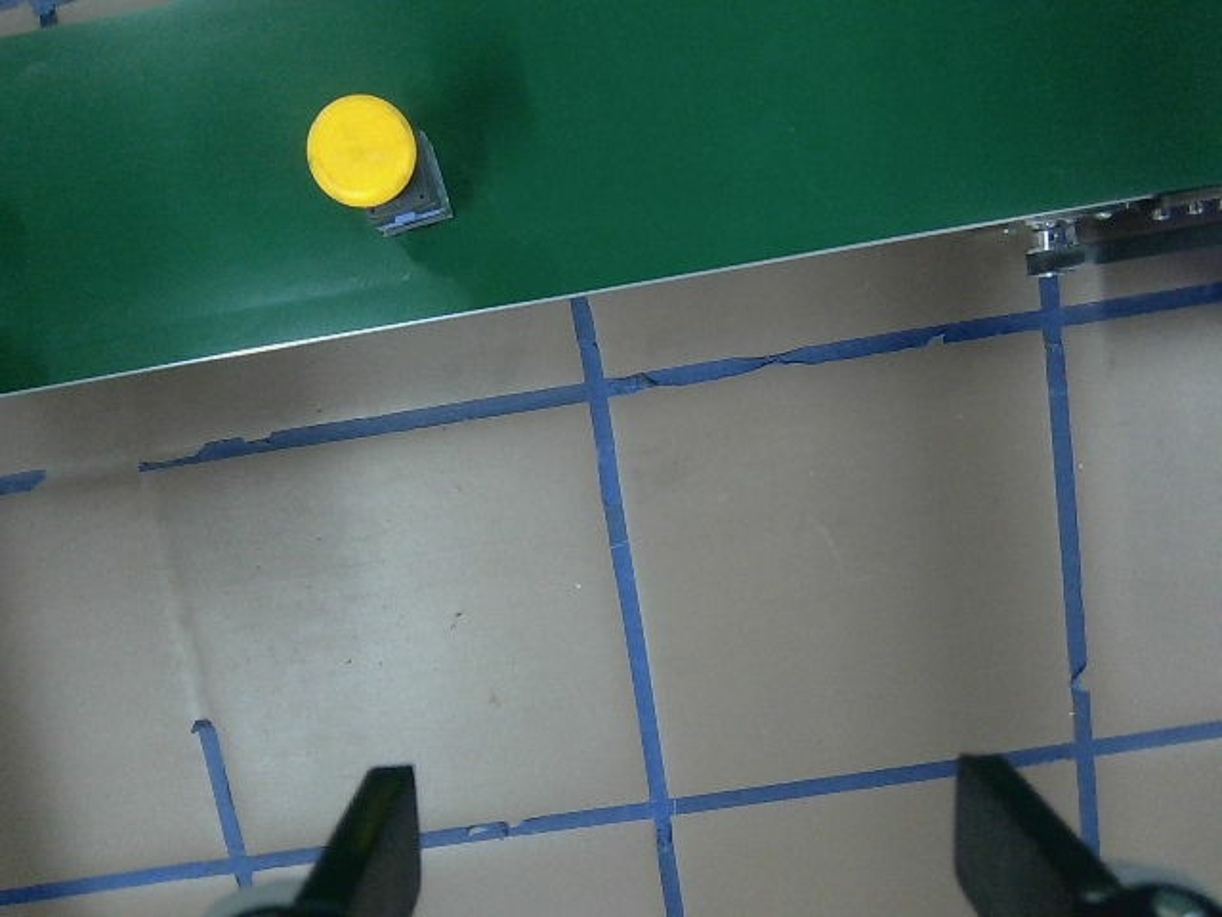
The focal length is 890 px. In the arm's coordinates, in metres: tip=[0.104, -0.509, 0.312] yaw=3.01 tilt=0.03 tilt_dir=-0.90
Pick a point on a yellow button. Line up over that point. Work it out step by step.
Yellow button: pixel (363, 142)
Going straight down, the gripper lands at: (652, 512)
Gap right in the image ~ -0.108 m
Gap up in the image ~ 0.163 m
Image right, in the arm's axes = (cos(yaw), sin(yaw)) = (cos(3.01), sin(3.01)) = (-0.991, 0.131)
Image up, in the arm's axes = (-sin(yaw), cos(yaw)) = (-0.131, -0.991)
Move = gap right * image right + gap up * image up = -0.108 * (-0.991, 0.131) + 0.163 * (-0.131, -0.991) = (0.086, -0.176) m
Target = tip + move = (0.104, -0.509) + (0.086, -0.176) = (0.190, -0.685) m
Length of the move = sqrt(0.086**2 + (-0.176)**2) = 0.196 m
Lined up before moving (within 0.02 m)? 0.196 >= 0.02, so no
